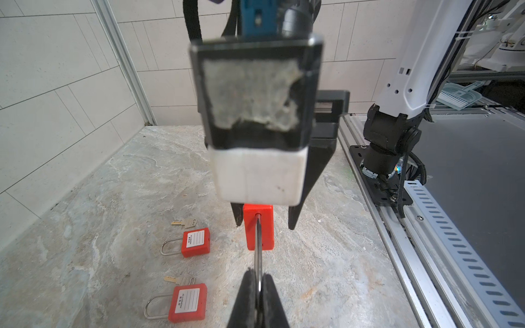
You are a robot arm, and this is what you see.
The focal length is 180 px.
Please compare the red padlock at (195, 238) and the white label at (188, 295) and say which is nearer to the camera.
Answer:
The white label.
Tell me if the white label at (188, 295) is wider than 0.8 inches. (yes/no)
Answer:
Yes.
